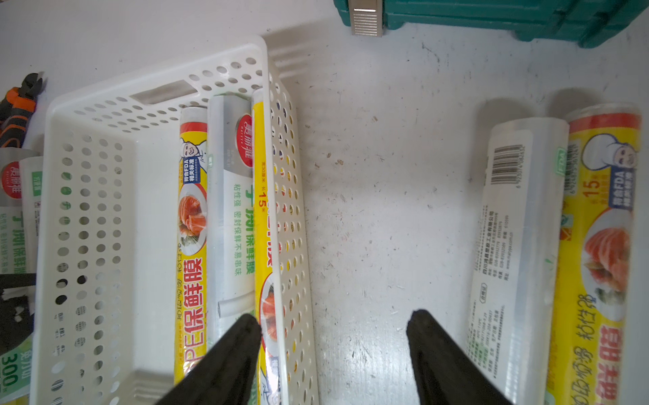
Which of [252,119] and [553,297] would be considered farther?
[252,119]

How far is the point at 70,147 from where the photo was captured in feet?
0.816

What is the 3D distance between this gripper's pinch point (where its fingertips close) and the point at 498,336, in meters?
0.138

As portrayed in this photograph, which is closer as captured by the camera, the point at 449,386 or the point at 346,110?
the point at 449,386

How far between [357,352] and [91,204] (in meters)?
0.328

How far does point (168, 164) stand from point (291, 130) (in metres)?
0.180

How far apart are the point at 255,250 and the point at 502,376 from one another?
0.684ft

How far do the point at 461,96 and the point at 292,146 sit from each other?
170 millimetres

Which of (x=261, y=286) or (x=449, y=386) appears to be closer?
(x=449, y=386)

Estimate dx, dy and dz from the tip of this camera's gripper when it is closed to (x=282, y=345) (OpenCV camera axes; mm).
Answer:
(-32, 43, 60)

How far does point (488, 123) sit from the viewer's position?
20.9cm

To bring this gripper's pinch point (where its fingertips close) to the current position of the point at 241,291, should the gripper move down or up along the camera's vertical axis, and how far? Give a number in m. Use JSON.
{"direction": "down", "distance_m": 0.030}

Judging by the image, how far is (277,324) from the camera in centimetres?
15.6

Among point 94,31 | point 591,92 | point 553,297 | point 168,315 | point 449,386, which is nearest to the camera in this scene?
point 449,386

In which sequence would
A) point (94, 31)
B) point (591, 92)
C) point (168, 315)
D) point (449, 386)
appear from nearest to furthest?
point (449, 386) < point (591, 92) < point (168, 315) < point (94, 31)

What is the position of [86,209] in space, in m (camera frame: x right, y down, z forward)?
(-0.274, 0.011, 0.257)

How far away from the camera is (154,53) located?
1.036 ft

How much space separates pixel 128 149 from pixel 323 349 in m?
0.335

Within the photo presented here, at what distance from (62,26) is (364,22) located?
502 mm

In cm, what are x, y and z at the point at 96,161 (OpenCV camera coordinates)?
(-27.3, -4.1, 26.7)

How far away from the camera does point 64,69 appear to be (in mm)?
357

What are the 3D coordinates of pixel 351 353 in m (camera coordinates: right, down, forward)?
(0.022, 0.140, 0.220)

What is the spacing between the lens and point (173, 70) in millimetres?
196

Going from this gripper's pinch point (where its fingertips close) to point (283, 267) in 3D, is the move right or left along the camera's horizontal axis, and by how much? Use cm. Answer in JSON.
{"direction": "left", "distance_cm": 3.6}

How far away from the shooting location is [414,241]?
0.705ft

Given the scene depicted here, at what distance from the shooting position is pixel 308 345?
8.20 inches

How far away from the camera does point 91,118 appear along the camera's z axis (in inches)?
10.00
